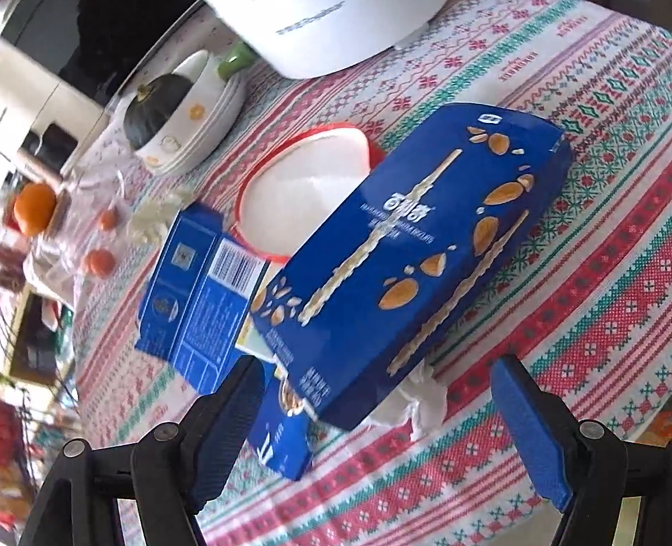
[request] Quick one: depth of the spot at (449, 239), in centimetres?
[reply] About 14.3 centimetres.
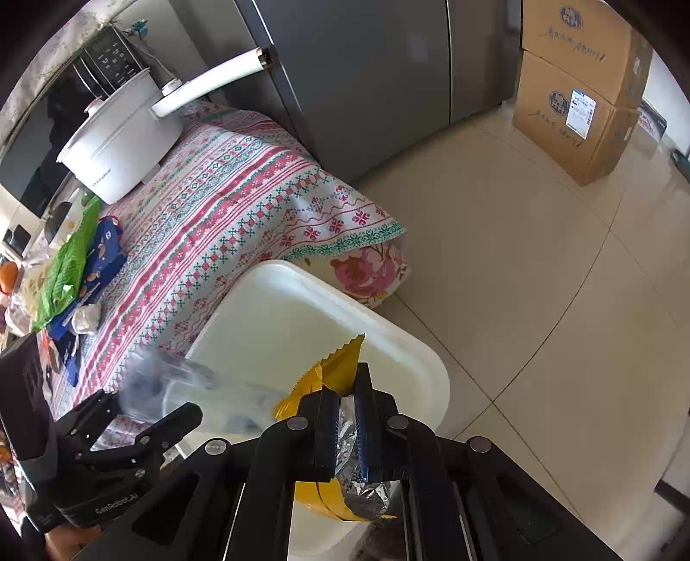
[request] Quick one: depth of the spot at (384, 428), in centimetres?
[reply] About 7.8 centimetres.
